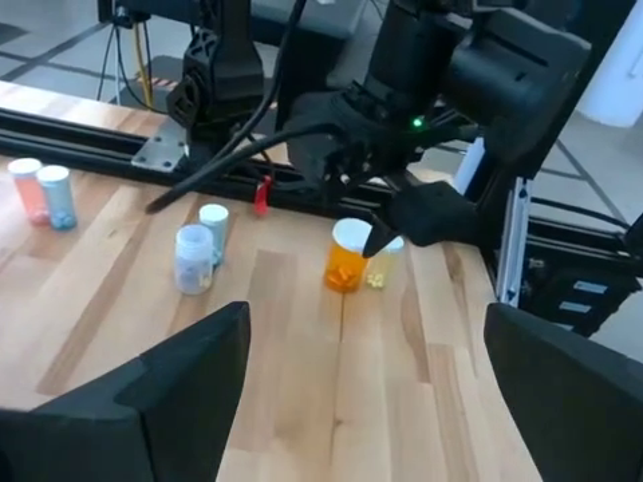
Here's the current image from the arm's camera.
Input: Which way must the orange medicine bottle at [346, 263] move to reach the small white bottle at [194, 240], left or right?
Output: left
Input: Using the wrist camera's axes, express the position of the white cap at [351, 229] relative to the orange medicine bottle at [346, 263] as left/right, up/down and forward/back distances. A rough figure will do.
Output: right by 0.01 m; up by 0.03 m; forward by 0.00 m
